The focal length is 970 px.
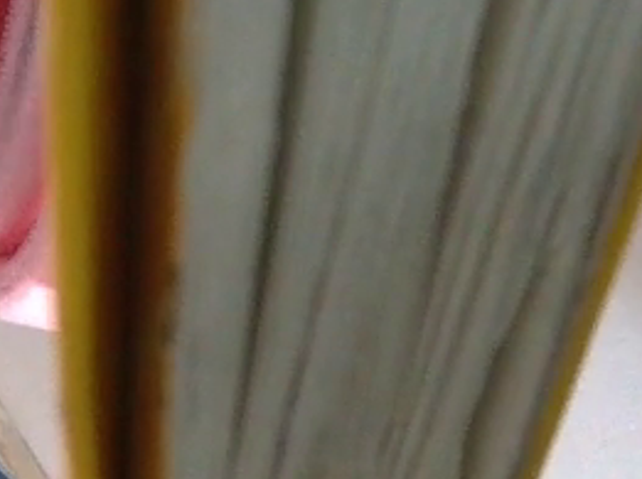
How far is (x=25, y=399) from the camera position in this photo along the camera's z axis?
50.6 cm

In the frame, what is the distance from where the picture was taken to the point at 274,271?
0.156 feet

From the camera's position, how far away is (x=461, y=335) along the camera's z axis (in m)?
0.053

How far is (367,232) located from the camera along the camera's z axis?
0.161ft

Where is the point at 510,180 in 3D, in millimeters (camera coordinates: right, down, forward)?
(10, -3, 52)

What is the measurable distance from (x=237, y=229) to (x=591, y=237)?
2.0 centimetres

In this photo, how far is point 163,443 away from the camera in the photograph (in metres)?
0.048

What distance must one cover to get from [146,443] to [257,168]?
1.5cm

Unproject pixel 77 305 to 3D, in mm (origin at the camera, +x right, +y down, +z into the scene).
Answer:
(-12, 3, 46)

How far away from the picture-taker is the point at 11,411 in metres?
0.520

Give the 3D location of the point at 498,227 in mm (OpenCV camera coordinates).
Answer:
(9, -1, 52)

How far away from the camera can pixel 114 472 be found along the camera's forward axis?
48mm

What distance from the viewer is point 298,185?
0.154 feet

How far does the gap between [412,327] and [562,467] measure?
0.256 metres

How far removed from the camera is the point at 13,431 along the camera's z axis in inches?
20.50
